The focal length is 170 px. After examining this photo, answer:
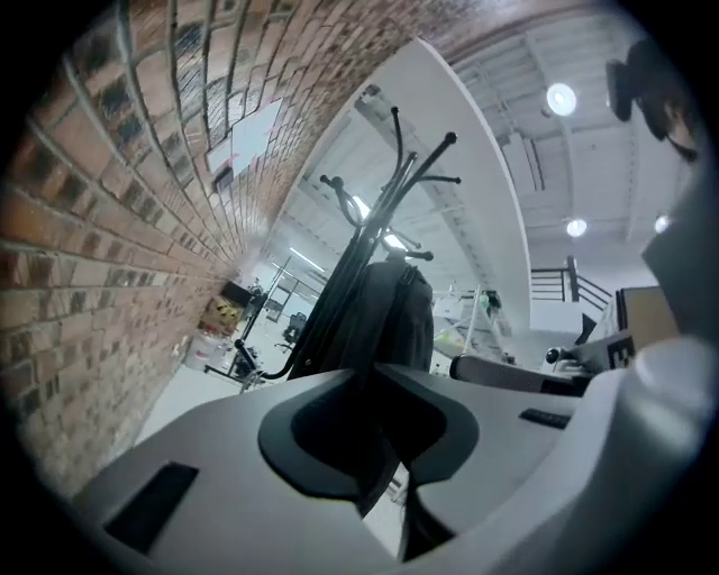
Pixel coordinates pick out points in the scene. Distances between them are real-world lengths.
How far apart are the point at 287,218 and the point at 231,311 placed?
2.653 metres

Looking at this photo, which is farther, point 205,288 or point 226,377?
point 226,377

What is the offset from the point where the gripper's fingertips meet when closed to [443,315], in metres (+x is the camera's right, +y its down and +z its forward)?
(0.796, 0.254, 1.455)

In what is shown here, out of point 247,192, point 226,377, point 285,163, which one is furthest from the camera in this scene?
point 226,377

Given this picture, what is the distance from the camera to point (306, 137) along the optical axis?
91.0 cm

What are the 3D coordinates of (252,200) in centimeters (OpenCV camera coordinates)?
(-74.5, -57.0, 96.7)

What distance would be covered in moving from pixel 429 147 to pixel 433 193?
0.530m

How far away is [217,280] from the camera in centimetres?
140.7

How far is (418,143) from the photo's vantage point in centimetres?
130.7

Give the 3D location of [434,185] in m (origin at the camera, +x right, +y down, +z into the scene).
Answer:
(0.822, -1.116, 1.681)

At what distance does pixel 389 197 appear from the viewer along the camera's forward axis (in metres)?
0.355

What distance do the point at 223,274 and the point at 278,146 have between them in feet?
4.967

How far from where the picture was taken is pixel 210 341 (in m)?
1.528

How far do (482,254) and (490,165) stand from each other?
1.534 meters

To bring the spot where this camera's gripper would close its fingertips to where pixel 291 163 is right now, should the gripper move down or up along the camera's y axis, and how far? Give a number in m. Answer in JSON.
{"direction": "up", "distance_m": 1.032}

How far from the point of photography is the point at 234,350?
2.033 m

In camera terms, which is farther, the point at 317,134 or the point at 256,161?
the point at 317,134

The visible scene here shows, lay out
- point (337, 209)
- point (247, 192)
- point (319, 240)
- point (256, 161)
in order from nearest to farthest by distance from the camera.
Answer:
point (256, 161)
point (247, 192)
point (337, 209)
point (319, 240)

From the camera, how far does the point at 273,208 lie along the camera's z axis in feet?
6.424

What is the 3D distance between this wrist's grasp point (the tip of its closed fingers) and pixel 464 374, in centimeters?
7.8

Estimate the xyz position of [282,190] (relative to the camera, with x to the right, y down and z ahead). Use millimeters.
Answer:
(-876, -1040, 1638)

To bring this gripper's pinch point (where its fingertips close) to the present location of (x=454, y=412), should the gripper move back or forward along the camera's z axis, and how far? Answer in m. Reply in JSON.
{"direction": "back", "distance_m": 0.059}

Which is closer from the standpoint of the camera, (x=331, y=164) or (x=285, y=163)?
(x=285, y=163)

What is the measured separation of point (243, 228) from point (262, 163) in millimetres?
767

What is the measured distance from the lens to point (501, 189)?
1.056 metres

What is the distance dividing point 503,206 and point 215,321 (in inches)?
127.93

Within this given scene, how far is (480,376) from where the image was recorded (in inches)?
4.27
